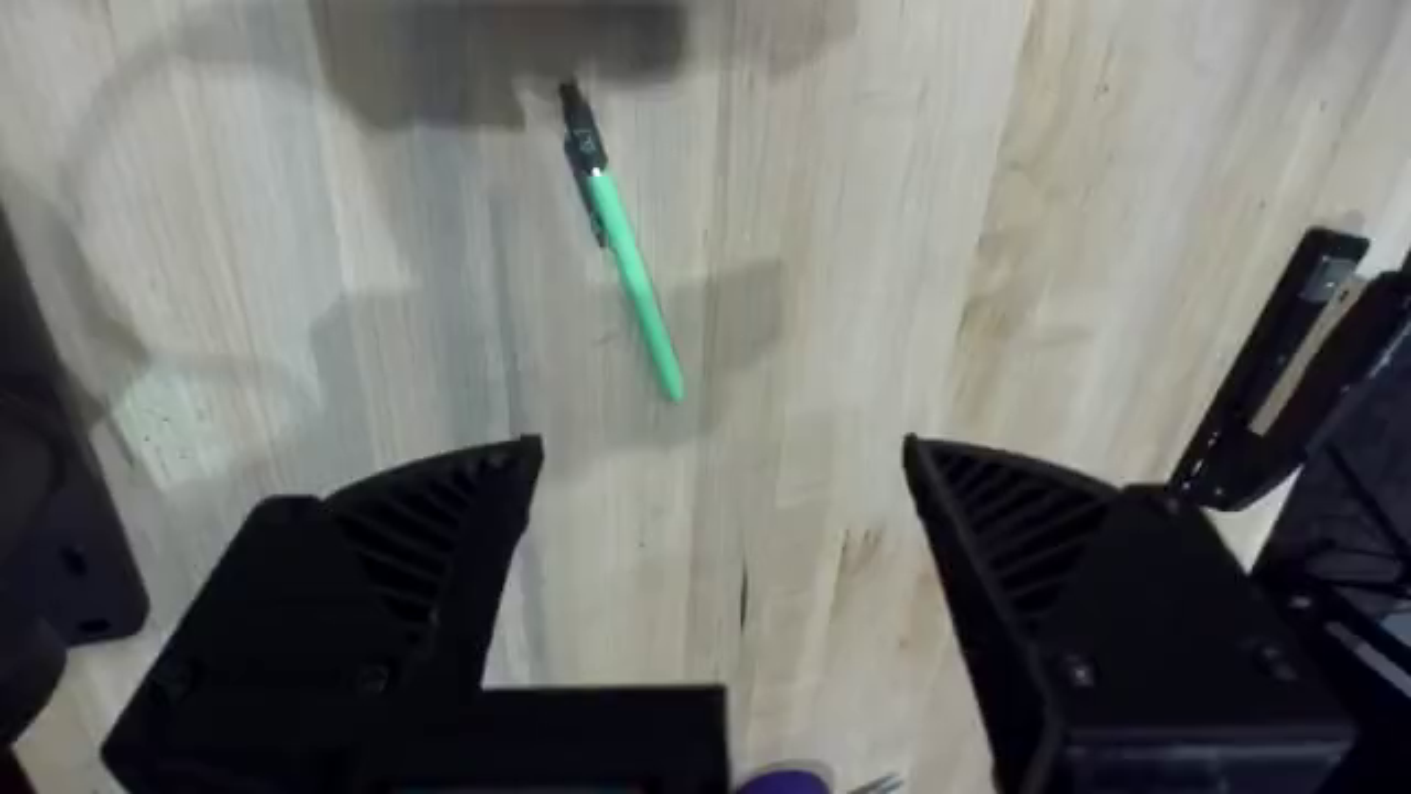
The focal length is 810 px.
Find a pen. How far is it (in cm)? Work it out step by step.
Location: (629, 279)
Edge pixels: (562, 83), (672, 400)
Apparent span = √((672 - 562)² + (400 - 83)²) = 336 px
True span ≈ 14.2 cm
Distance from the camera = focal length · true span / apparent span = 810 · 14.2 / 336 = 34.2 cm
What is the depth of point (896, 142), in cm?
35.3
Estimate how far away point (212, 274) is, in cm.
29.4
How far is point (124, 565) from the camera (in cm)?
32.5
